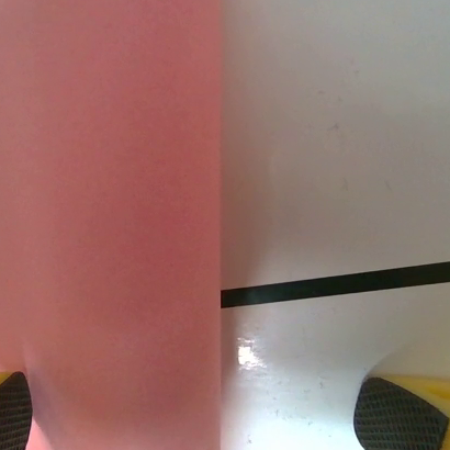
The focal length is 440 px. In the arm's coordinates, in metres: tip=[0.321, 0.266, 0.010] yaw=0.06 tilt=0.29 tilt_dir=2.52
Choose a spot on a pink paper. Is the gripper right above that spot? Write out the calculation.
Pink paper: pixel (30, 105)
Going straight down, the gripper lands at: (201, 391)
Error right in the picture: about -0.029 m
Error up in the picture: about 0.060 m
Picture right, in the arm's axes = (cos(yaw), sin(yaw)) = (cos(0.06), sin(0.06)) = (0.998, 0.060)
Picture up, in the arm's axes = (-sin(yaw), cos(yaw)) = (-0.060, 0.998)
Move = error right * picture right + error up * picture up = -0.029 * (0.998, 0.060) + 0.060 * (-0.060, 0.998) = (-0.033, 0.058) m
Goal = tip + move = (0.321, 0.266) + (-0.033, 0.058) = (0.288, 0.324) m
Distance to move = sqrt((-0.033)^2 + 0.058^2) = 0.067 m
Lined up (within 0.02 m)? 0.067 >= 0.02, so no
